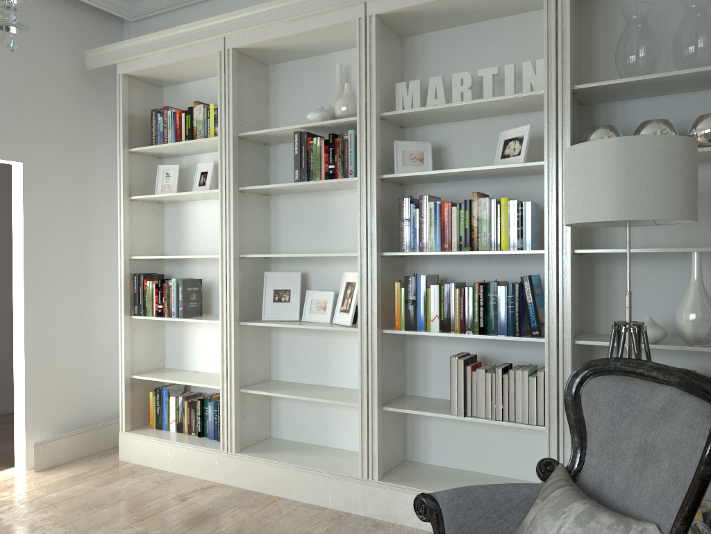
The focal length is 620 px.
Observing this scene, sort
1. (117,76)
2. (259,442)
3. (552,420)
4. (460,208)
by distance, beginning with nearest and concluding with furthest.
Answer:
(552,420), (460,208), (259,442), (117,76)

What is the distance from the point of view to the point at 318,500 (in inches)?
134

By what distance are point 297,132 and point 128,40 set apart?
1459mm

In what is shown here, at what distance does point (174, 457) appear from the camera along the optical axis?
3.94 m

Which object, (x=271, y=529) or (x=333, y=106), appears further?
(x=333, y=106)

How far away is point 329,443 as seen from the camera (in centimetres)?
382

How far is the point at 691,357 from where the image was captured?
2.83 meters

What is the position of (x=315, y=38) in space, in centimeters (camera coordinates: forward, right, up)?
(355, -23, 131)

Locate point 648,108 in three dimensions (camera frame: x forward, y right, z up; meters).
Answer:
(2.91, 1.39, 0.75)

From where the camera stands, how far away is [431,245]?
10.3ft

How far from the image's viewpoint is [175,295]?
4.07m

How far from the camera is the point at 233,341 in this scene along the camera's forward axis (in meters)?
3.70

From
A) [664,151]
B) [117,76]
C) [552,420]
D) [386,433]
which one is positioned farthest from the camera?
[117,76]

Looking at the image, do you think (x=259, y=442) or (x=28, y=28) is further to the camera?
(x=259, y=442)

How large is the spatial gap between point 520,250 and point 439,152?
2.77 feet

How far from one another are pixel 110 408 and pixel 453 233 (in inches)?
119

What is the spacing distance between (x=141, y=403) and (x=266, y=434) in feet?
3.27

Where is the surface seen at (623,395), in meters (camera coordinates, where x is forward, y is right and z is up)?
(1.91, 0.83, -0.40)

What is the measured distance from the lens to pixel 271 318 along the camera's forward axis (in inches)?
148

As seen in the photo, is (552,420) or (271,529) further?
(271,529)

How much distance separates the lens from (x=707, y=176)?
2.79 meters

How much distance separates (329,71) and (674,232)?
2.16 metres

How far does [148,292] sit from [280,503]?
5.52 ft
